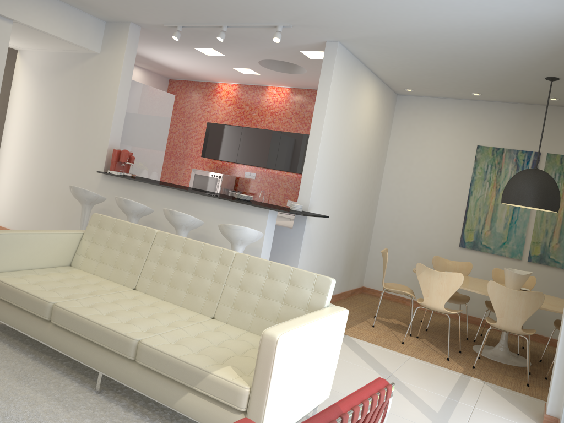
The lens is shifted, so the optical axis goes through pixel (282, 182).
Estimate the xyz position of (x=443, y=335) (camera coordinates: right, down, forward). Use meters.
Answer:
(1.97, 1.87, 5.97)

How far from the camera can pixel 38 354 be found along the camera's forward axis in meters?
3.40

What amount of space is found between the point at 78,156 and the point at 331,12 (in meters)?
3.96

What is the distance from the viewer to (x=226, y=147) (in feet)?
29.0

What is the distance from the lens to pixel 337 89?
18.9 ft

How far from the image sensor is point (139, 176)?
7.14 m

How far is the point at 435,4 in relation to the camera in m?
4.11

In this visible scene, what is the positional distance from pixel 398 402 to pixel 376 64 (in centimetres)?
410

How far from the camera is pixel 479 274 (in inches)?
274

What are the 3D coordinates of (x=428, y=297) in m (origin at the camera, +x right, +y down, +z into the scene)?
(1.56, 1.22, 5.20)

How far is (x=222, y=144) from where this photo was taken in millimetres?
8876

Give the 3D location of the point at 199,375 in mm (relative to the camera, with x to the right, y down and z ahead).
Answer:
(-437, 1022, 2587)

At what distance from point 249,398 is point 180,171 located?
25.1 ft

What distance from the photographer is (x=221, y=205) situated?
213 inches

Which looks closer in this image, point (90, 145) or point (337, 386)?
point (337, 386)

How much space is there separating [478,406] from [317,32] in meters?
3.94

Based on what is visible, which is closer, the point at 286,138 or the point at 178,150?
the point at 286,138

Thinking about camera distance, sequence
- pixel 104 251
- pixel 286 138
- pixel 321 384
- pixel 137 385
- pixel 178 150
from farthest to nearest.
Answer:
pixel 178 150
pixel 286 138
pixel 104 251
pixel 321 384
pixel 137 385

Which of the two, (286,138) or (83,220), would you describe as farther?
(286,138)

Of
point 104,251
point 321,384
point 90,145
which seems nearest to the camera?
point 321,384

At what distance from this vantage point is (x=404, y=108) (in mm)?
7676

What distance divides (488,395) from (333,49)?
151 inches

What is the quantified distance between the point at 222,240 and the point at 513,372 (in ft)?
10.9
